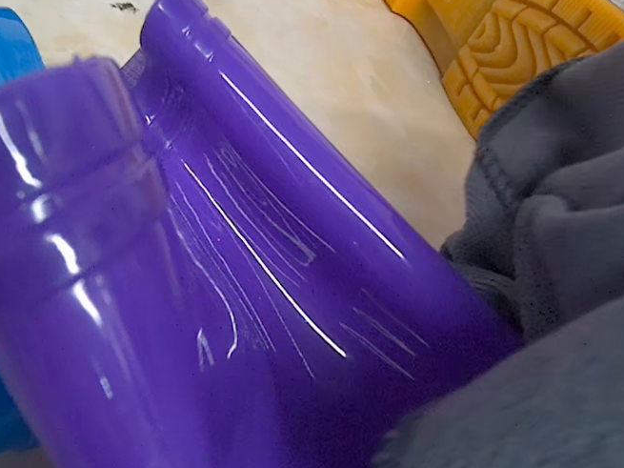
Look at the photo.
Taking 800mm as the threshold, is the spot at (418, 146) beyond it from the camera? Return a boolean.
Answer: False
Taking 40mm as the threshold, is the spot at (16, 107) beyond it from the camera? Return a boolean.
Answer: True
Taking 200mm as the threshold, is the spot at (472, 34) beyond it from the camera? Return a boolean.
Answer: True
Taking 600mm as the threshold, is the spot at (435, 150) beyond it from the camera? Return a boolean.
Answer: False
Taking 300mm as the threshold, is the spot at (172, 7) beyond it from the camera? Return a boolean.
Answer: False
